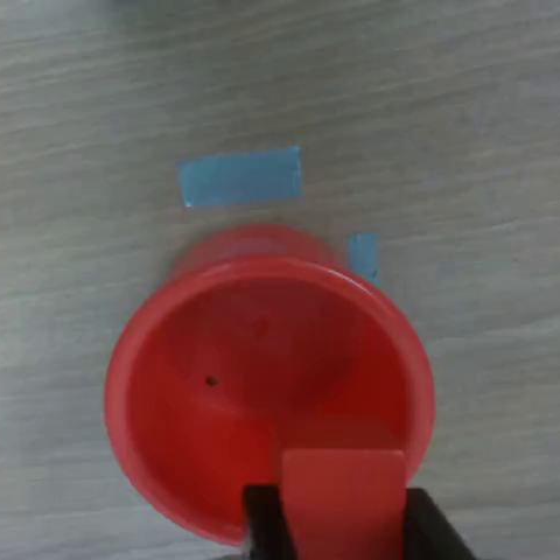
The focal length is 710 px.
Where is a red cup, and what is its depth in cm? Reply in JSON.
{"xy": [261, 337], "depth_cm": 27.2}
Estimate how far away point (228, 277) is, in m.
0.197
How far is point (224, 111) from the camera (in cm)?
25.1
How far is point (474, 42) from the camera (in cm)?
24.0
